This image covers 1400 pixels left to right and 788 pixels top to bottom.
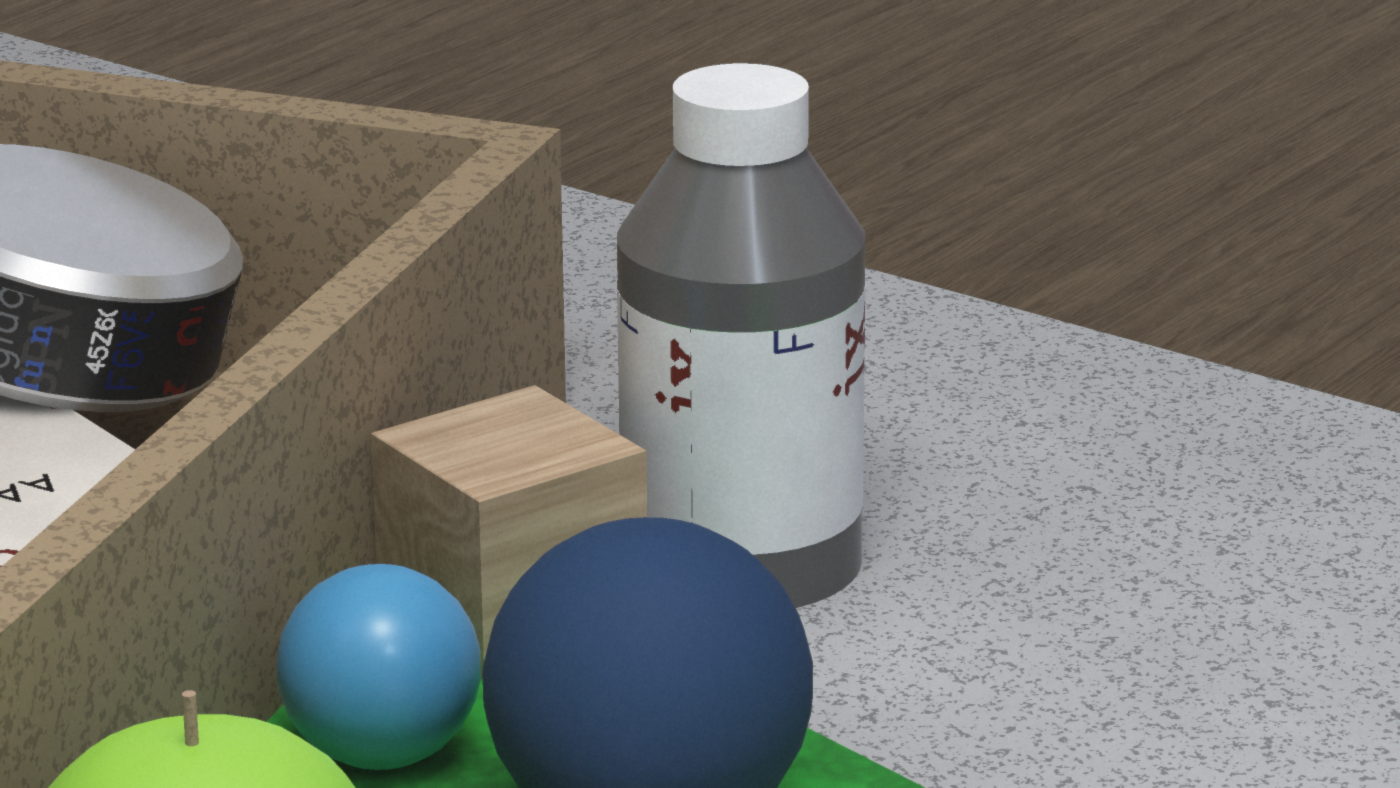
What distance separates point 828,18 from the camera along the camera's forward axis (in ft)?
13.777

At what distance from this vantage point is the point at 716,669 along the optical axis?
32.14 inches

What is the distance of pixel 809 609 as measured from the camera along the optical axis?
0.952m

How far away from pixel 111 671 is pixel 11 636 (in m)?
0.045

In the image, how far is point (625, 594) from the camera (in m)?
0.819

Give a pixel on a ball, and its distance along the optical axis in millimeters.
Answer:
(648, 664), 813 millimeters

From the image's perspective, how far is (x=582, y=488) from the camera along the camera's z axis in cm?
91.6

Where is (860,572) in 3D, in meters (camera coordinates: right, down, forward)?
(0.037, 0.041, 0.969)

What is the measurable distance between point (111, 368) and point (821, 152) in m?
2.903

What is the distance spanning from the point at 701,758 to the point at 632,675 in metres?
0.022

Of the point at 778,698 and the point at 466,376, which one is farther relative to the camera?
the point at 466,376

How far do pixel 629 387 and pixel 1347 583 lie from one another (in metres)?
0.171

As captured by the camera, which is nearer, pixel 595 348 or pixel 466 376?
pixel 466 376

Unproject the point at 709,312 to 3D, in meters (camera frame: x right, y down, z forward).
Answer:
(0.002, -0.018, 0.921)

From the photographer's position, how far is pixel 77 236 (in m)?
0.982

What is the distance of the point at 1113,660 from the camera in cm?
92.8

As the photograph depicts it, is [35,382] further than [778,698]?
Yes

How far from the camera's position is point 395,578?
34.25 inches
